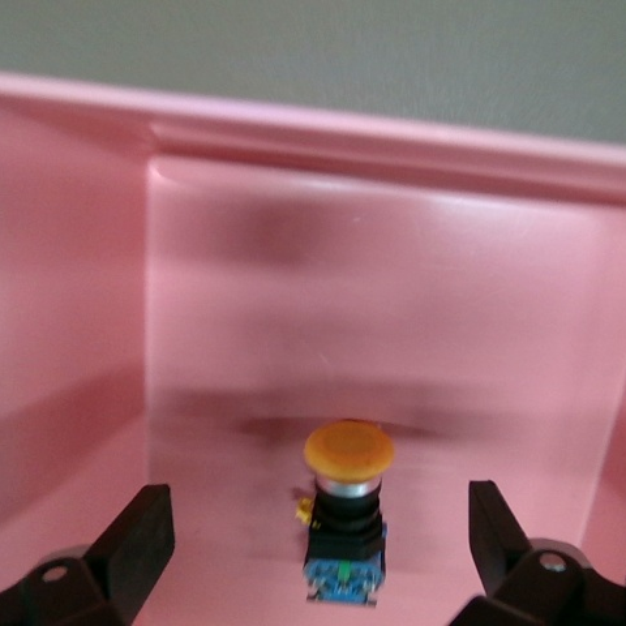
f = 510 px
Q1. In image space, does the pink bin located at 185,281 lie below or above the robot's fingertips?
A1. In the shot, the pink bin located at 185,281 is above the robot's fingertips.

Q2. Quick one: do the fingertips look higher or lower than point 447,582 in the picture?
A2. In the picture, the fingertips appear higher than point 447,582.

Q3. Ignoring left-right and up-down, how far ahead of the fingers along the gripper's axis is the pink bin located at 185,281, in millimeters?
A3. Still 66 mm.

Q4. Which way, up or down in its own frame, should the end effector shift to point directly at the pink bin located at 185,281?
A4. You'd move up.

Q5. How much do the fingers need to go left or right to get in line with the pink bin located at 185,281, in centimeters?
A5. Best guess: 6.3 cm left.

